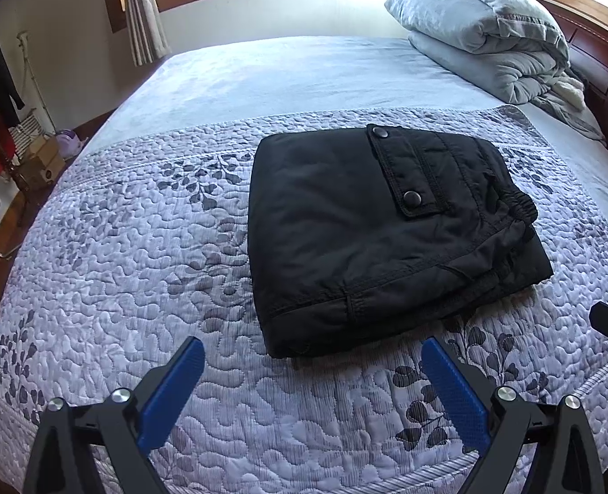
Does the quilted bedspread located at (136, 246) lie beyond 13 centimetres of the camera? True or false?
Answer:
true
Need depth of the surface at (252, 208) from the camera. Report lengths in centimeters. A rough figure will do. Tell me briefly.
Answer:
The surface at (252, 208) sits 23 centimetres from the camera.
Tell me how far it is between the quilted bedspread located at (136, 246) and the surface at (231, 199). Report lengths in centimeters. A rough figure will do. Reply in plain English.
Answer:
Straight-line distance, the quilted bedspread located at (136, 246) to the surface at (231, 199): 14 centimetres.
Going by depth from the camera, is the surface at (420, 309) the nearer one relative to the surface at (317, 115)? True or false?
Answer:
true
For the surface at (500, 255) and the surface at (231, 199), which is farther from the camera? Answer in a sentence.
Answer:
Of the surface at (500, 255) and the surface at (231, 199), the camera is farther from the surface at (231, 199).
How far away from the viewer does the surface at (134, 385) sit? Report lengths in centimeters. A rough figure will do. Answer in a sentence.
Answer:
Looking through the camera, the surface at (134, 385) is about 20 centimetres away.
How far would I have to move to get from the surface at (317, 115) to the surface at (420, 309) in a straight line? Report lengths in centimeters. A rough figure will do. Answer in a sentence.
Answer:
Taking depth into account, the surface at (317, 115) and the surface at (420, 309) are 46 centimetres apart.
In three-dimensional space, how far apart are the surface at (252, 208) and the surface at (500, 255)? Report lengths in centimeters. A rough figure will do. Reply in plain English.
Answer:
Straight-line distance, the surface at (252, 208) to the surface at (500, 255): 23 centimetres.
